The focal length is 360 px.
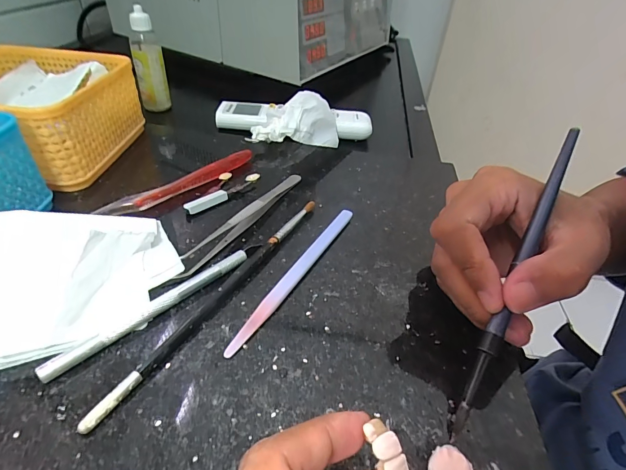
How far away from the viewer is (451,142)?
1108 millimetres

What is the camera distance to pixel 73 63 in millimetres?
326

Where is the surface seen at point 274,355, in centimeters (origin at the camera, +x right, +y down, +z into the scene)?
(-2.0, 6.1, 18.2)

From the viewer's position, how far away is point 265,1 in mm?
443

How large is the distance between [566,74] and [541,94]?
0.250 ft

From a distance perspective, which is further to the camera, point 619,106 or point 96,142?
point 619,106

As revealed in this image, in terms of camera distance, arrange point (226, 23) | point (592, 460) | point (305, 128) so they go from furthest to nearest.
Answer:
point (226, 23) → point (305, 128) → point (592, 460)

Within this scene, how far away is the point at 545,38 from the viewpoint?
104.3 centimetres

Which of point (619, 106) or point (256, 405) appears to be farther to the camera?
point (619, 106)

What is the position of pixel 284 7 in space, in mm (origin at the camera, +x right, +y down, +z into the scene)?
(-39, -305, 483)

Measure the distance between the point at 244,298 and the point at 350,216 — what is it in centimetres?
10.5

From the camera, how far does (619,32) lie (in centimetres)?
96.5

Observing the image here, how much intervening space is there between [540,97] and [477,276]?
1.192 metres

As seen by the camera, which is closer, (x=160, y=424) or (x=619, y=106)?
(x=160, y=424)

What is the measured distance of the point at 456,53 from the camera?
39.20 inches

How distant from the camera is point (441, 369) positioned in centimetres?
18.3

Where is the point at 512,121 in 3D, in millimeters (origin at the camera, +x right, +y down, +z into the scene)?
(601, -341, 1085)

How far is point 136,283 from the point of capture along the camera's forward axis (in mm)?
202

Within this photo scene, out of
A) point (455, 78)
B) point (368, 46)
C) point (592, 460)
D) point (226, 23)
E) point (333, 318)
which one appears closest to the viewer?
point (333, 318)

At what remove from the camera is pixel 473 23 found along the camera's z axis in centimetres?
96.8

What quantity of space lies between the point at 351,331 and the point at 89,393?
0.128 metres

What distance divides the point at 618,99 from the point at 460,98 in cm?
44.0

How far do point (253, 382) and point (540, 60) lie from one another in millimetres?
1273
